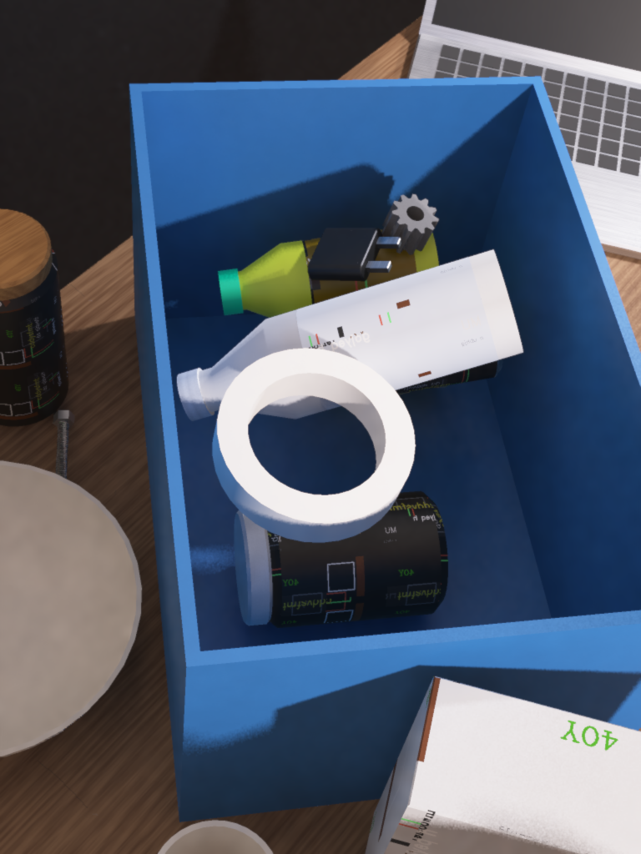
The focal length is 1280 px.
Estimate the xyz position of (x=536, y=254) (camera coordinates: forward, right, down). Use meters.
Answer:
(0.825, 0.139, -0.111)

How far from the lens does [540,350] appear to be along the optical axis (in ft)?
2.718

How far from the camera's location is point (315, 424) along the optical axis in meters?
0.909

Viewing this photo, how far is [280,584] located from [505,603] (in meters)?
0.170

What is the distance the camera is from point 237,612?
2.687 feet

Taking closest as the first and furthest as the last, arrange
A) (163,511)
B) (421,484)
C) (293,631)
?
(163,511) < (293,631) < (421,484)

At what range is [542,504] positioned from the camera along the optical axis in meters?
0.843

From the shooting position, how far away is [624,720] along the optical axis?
71.0cm

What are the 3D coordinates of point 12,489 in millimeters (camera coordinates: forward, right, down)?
(811, -195, 40)

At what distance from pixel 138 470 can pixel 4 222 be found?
0.192m

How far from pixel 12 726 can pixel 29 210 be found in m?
0.639

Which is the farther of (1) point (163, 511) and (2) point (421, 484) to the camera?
(2) point (421, 484)

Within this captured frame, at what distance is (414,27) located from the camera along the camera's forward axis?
1.176 meters

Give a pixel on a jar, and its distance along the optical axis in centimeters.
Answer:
(345,570), 76.5 centimeters

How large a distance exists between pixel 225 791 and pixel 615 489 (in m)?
0.276

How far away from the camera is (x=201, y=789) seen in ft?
2.298

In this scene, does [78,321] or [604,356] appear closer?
[604,356]

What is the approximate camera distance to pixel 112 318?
0.947 m
